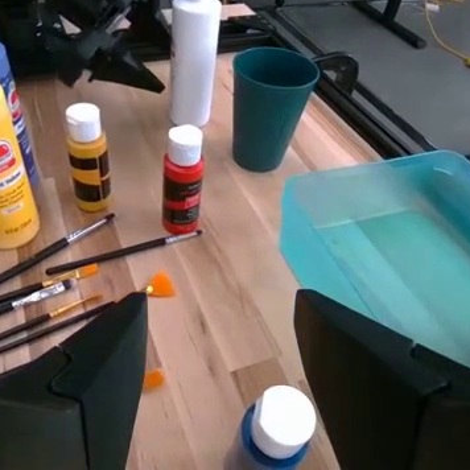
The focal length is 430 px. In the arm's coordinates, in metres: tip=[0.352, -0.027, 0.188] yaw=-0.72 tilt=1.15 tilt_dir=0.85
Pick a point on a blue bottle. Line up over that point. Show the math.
Blue bottle: pixel (277, 424)
Going straight down, the gripper lands: below the picture
Error right in the picture ≈ 0.029 m
Error up in the picture ≈ 0.009 m
Picture right, in the arm's axes = (cos(yaw), sin(yaw)) = (cos(-0.72), sin(-0.72)) = (0.752, -0.659)
Picture up, in the arm's axes = (-sin(yaw), cos(yaw)) = (0.659, 0.752)
Move = error right * picture right + error up * picture up = 0.029 * (0.752, -0.659) + 0.009 * (0.659, 0.752) = (0.028, -0.012) m
New position = tip + move = (0.352, -0.027) + (0.028, -0.012) = (0.380, -0.039) m
Distance to move = sqrt(0.028^2 + (-0.012)^2) = 0.030 m
Lined up before the move (within 0.02 m)? 0.030 >= 0.02, so no
